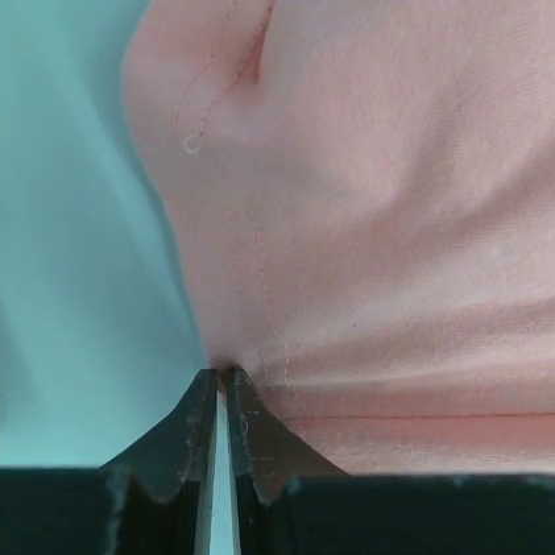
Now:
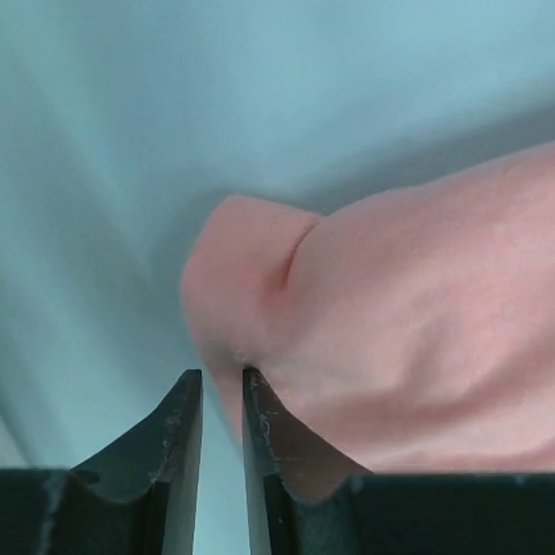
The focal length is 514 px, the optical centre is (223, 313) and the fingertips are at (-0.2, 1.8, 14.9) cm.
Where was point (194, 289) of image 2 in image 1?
[137, 73]
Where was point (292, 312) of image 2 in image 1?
[264, 103]
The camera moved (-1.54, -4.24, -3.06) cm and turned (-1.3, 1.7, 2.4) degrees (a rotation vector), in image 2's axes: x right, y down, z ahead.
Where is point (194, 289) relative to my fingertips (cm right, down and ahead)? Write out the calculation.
Match in image 1: (137, 73)
Lens distortion: small
Without the rotation = (137, 73) rotated by (1.3, -1.7, -2.4) degrees = (110, 61)
Parallax in y = 61 − 289 = -228 px
Pixels from centre = 61 − 313 = -252 px
Depth = (focal length × move down − pixels from centre × move ahead) / parallax = (514 × (-4.24) − (-252) × (-3.06)) / (-228) = (-2179.36 − 771.12) / (-228) = -2950.48 / (-228) = 12.9 cm
Right of the camera = (x − centre x) × depth / focal length = (194 − 223) × 12.9 / 514 = -0.7 cm
Down from the camera = (y − centre y) × depth / focal length = (289 − 313) × 12.9 / 514 = -0.6 cm
From the fingertips = (right, down, depth) − fingertips = (-0.7, -0.6, 12.9) − (-0.2, 1.8, 14.9) = (-0.5, -2.4, -2.0) cm
If I closed now, would that point be between the fingertips? no
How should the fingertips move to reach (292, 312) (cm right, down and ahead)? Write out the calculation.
Match in image 1: (264, 103)
Lens distortion: small
Without the rotation = (264, 103) rotated by (1.3, -1.7, -2.4) degrees = (240, 88)
Parallax in y = 88 − 312 = -224 px
Pixels from centre = 88 − 313 = -225 px
Depth = (focal length × move down − pixels from centre × move ahead) / parallax = (514 × (-4.24) − (-225) × (-3.06)) / (-224) = (-2179.36 − 688.5) / (-224) = -2867.86 / (-224) = 12.8 cm
Right of the camera = (x − centre x) × depth / focal length = (292 − 223) × 12.8 / 514 = 1.7 cm
Down from the camera = (y − centre y) × depth / focal length = (312 − 313) × 12.8 / 514 = 0.0 cm
From the fingertips = (right, down, depth) − fingertips = (1.7, 0.0, 12.8) − (-0.2, 1.8, 14.9) = (1.9, -1.8, -2.1) cm
If I closed now, would that point be between the fingertips? no
